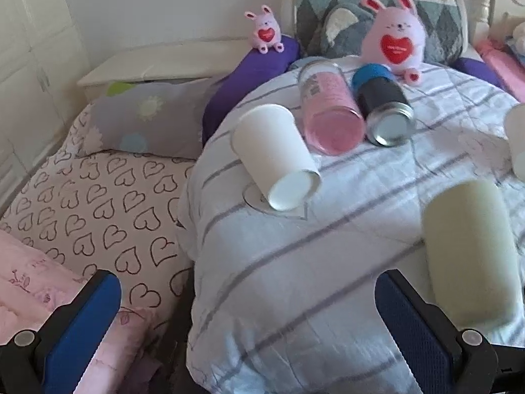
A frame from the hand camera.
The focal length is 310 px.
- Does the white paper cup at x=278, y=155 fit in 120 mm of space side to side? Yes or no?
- yes
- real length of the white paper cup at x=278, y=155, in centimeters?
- 10.9 cm
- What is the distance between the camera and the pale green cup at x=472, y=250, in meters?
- 0.163 m
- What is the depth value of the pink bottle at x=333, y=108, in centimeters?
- 30.5 cm
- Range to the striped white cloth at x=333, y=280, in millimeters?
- 231 mm
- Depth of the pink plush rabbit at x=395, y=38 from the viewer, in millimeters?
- 426 mm
